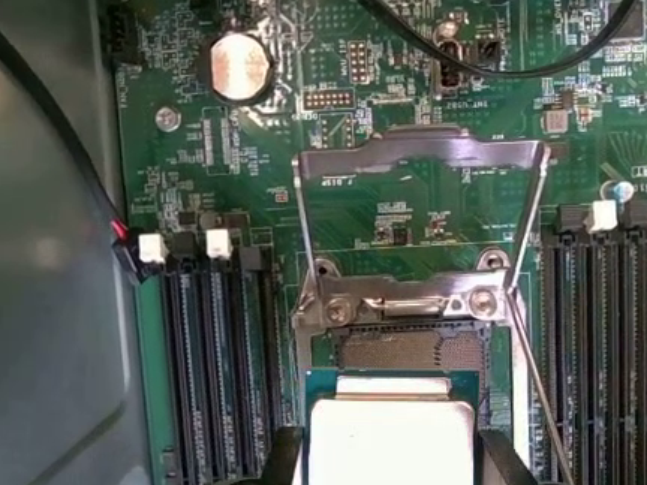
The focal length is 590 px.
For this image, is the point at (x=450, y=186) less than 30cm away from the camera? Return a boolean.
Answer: True
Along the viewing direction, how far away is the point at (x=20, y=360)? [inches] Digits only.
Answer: 5.4
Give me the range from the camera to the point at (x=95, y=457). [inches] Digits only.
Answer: 6.6
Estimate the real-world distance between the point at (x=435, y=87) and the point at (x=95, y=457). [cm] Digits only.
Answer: 15.1
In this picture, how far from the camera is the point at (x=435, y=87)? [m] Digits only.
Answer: 0.187
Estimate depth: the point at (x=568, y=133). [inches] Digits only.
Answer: 7.3
